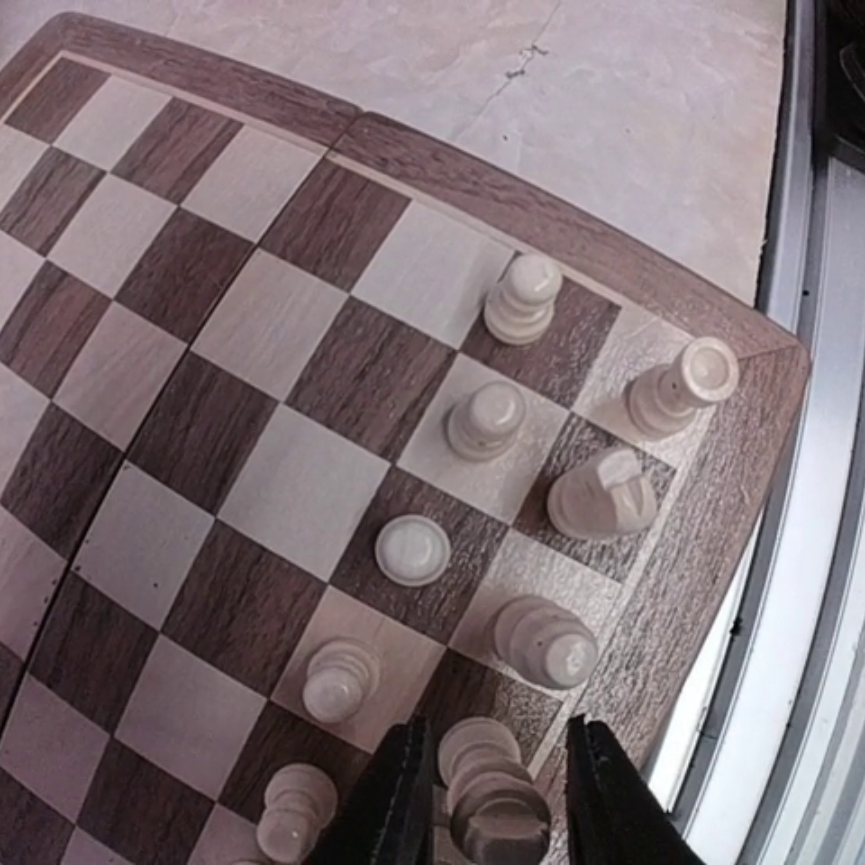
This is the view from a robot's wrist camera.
Measured only along the gripper's pointing direction, how far away from the fingertips is the board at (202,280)? -> Looks like 0.086 m.
how much left or right till im lined up with the board -> Approximately 0.073 m to the left.
